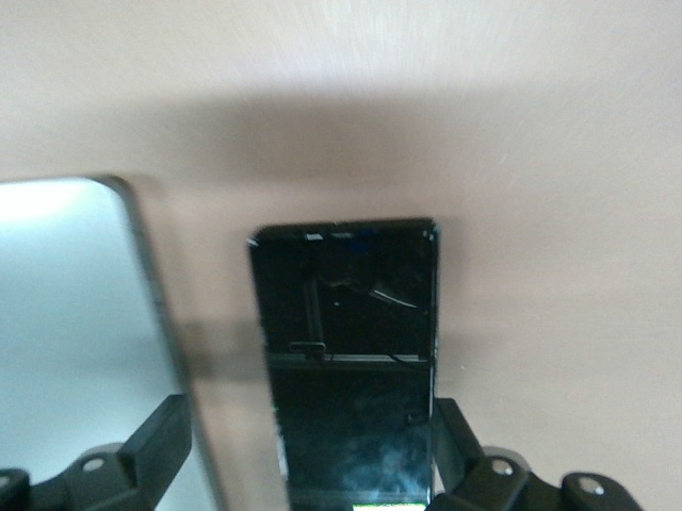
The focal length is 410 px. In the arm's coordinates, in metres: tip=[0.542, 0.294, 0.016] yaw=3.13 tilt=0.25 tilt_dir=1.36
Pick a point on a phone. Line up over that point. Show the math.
Phone: at (346, 351)
Spot straight below the gripper: (316, 404)
Error right in the picture ≈ 0.012 m
Error up in the picture ≈ 0.025 m
Picture right, in the arm's axes = (cos(yaw), sin(yaw)) = (cos(3.13), sin(3.13)) = (-1.000, 0.012)
Picture up, in the arm's axes = (-sin(yaw), cos(yaw)) = (-0.012, -1.000)
Move = error right × picture right + error up × picture up = 0.012 × (-1.000, 0.012) + 0.025 × (-0.012, -1.000) = (-0.012, -0.025) m
Goal = tip + move = (0.542, 0.294) + (-0.012, -0.025) = (0.530, 0.269) m
Distance to move = √((-0.012)² + (-0.025)²) = 0.028 m
Lined up before the move (within 0.02 m)? 0.028 ≥ 0.02, so no
